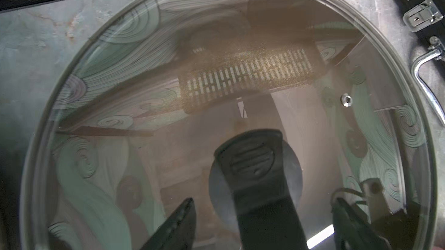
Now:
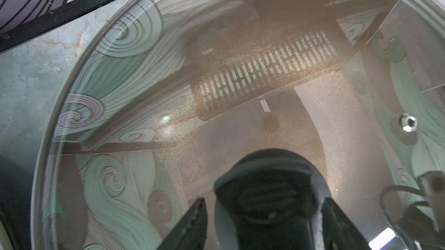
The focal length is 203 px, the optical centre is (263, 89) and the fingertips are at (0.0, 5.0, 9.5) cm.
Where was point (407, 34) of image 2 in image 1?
[368, 64]
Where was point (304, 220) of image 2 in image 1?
[280, 173]
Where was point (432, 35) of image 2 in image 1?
[385, 69]
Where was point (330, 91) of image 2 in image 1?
[302, 101]
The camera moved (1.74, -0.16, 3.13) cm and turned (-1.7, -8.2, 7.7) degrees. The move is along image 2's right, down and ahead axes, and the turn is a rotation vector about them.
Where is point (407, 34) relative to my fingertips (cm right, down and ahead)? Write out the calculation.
In image 1: (368, 64)
Lens distortion: small
Corrected for the turn = (368, 64) rotated by (1.7, 8.2, -7.7) degrees = (403, 38)
Disparity in x = 403 - 407 = -4 px, too small to triangulate
Depth by eye ≈ 15.9 cm
Right of the camera ≈ 11.3 cm
Down from the camera ≈ -4.0 cm
Offset = (right, down, depth) - fingertips = (11.3, -4.0, 15.9) - (0.0, 5.0, 9.5) = (11.3, -9.0, 6.4) cm
Is that point where the fingertips would close? no
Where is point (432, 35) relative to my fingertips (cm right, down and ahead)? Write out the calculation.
In image 1: (385, 69)
Lens distortion: small
Corrected for the turn = (385, 69) rotated by (1.7, 8.2, -7.7) degrees = (424, 40)
Disparity in x = 424 - 432 = -8 px, too small to triangulate
Depth by eye ≈ 14.5 cm
Right of the camera ≈ 12.1 cm
Down from the camera ≈ -3.6 cm
Offset = (right, down, depth) - fingertips = (12.1, -3.6, 14.5) - (0.0, 5.0, 9.5) = (12.1, -8.6, 5.0) cm
Is that point where the fingertips would close? no
